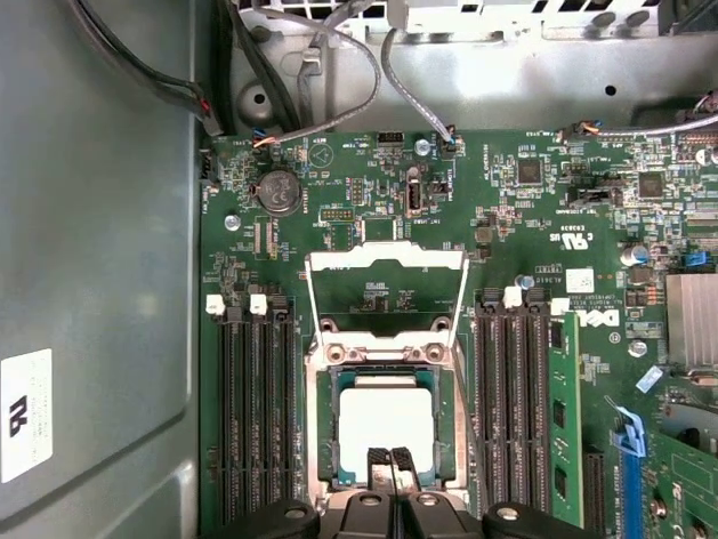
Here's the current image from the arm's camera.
Which is the closer of the two, the spot at pixel [200, 113] or the spot at pixel [491, 37]?
Answer:
The spot at pixel [200, 113], it seems.
Is the camera closer to the spot at pixel [445, 377] than to the spot at pixel [111, 330]? Yes or no?
Answer:
No.
Is the separation between the coin battery seen at [277, 193] and the camera under 9.2 cm? Yes or no?
Answer:
No.
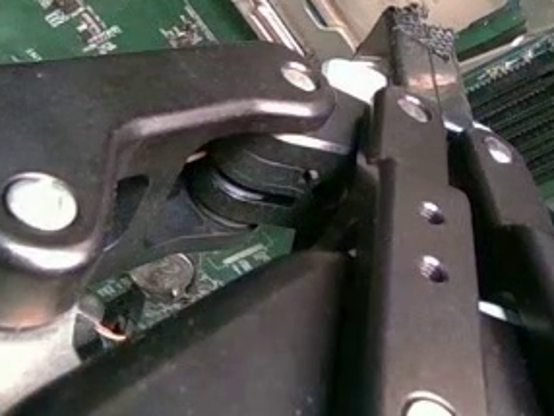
Which is the closer of the two, the spot at pixel [107, 12] or the spot at pixel [419, 407]?
Answer:
The spot at pixel [419, 407], it seems.
Is the camera closer to the spot at pixel [535, 200] than to the spot at pixel [68, 200]? Yes or no?
Answer:
No.
Is the separation between the spot at pixel [254, 105] and the camera under 5 cm? Yes or no?
Answer:
No.
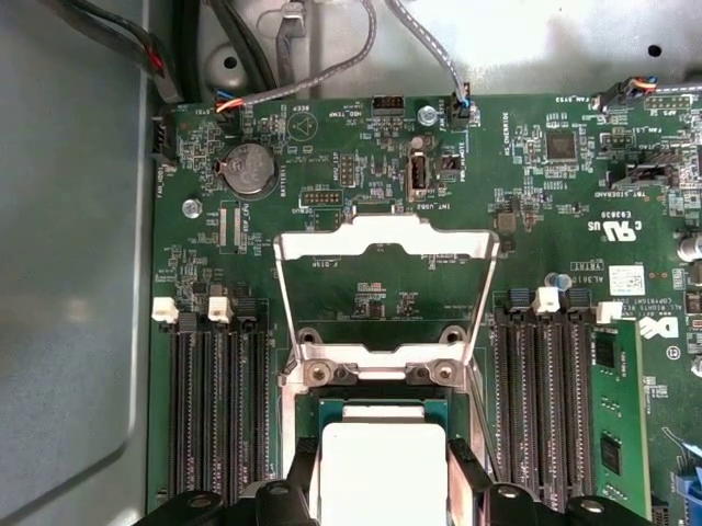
Which is the closer of the two, the spot at pixel [607, 146] or the spot at pixel [52, 251]?
Answer:
The spot at pixel [52, 251], it seems.
Is the camera closer to the spot at pixel [105, 368] than to the cover seen at [385, 231]? Yes or no?
Answer:
No.
Is the separation between the spot at pixel [30, 167] and the camera under 7 cm? Yes or no?
Answer:
No.
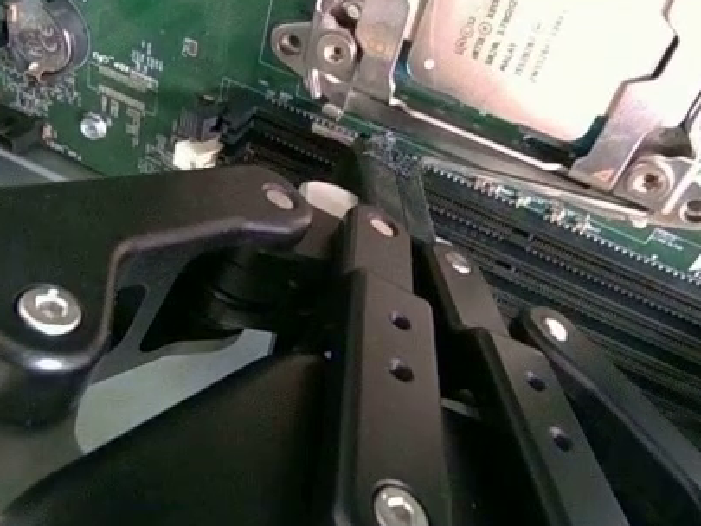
Which is the closer of the two, the spot at pixel [192, 237] or the coin battery seen at [42, 32]?
Answer:
The spot at pixel [192, 237], it seems.
Is the camera closer to the spot at pixel [487, 397] than to the cpu cover seen at [648, 154]? Yes or no?
Answer:
Yes.
Is the separation between the spot at pixel [606, 272] and the camera under 10 cm? Yes or no?
Answer:
No.
